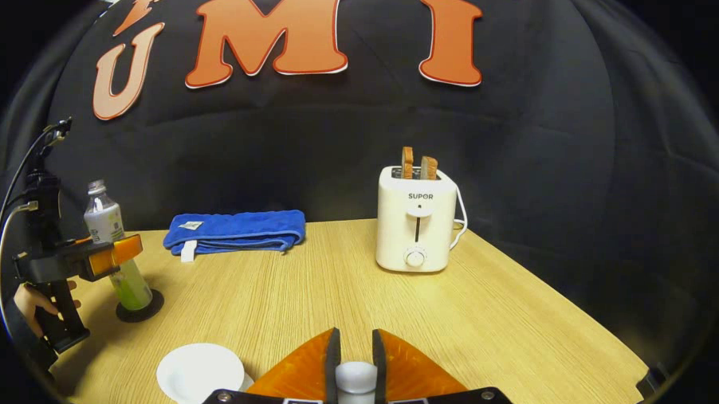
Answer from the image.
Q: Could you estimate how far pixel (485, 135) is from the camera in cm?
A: 60.1 centimeters
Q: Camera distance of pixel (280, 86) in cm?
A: 50.7 centimeters
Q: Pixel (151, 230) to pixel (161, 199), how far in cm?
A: 14.1 centimeters
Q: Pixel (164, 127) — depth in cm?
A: 48.3 centimeters
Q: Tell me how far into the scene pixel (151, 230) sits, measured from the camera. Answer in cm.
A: 59.1 centimeters
